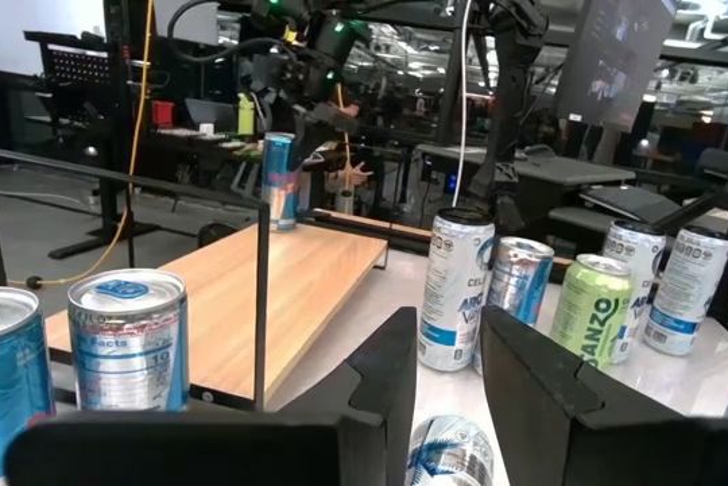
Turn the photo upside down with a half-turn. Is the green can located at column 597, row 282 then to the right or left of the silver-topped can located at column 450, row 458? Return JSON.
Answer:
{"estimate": "left"}
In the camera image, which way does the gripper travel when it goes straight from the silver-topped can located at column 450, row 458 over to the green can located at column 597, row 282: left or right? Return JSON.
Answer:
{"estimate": "right"}
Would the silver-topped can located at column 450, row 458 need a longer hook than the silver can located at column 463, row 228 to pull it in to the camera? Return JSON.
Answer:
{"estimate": "no"}
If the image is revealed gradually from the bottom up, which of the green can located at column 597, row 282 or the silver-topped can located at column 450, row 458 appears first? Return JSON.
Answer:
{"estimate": "the silver-topped can"}
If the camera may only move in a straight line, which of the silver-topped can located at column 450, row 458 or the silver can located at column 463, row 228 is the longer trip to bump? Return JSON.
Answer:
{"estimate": "the silver can"}
